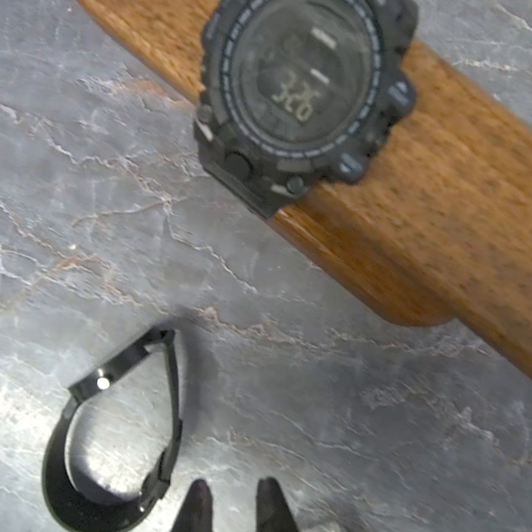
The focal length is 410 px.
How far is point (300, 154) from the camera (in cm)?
9.9
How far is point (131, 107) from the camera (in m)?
0.20
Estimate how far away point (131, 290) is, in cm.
18.8
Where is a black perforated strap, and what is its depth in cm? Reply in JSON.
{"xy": [93, 519], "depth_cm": 16.5}
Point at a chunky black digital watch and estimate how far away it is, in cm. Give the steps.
Location: (306, 97)
Opposite edges: (214, 13), (383, 144)
Size in the image = sqrt((383 - 214)^2 + (144 - 13)^2) = 214 px
Actual size: about 5.0 cm
Distance from the camera = focal length * actual size / size in the image = 410 * 5.0 / 214 = 9.6 cm
